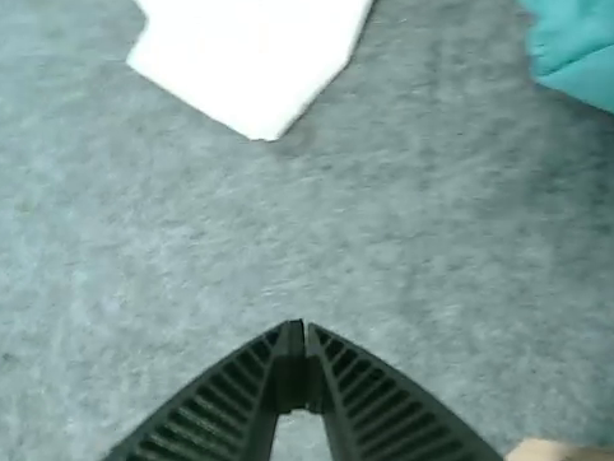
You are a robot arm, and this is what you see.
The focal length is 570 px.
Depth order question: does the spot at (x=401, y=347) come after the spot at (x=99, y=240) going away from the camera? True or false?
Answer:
False.
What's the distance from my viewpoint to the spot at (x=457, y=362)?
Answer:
Its depth is about 23.6 cm.
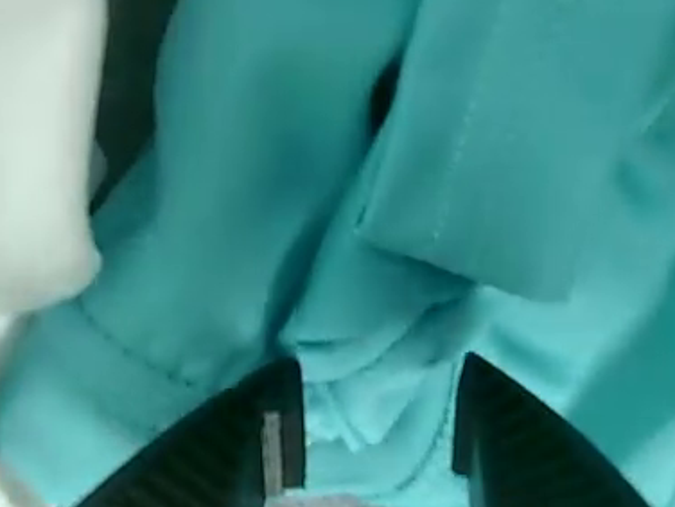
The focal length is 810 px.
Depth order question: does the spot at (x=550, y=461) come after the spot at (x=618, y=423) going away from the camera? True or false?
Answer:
False.
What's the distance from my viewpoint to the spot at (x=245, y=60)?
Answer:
Its depth is about 10.3 cm.
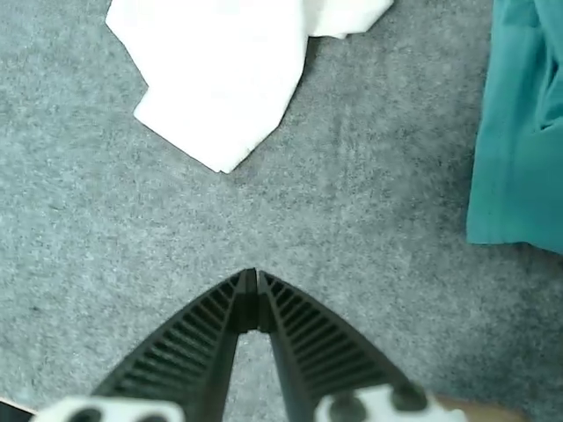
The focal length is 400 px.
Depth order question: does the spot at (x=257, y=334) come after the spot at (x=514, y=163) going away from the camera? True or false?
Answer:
True.
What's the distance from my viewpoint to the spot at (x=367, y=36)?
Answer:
Its depth is about 24.6 cm.
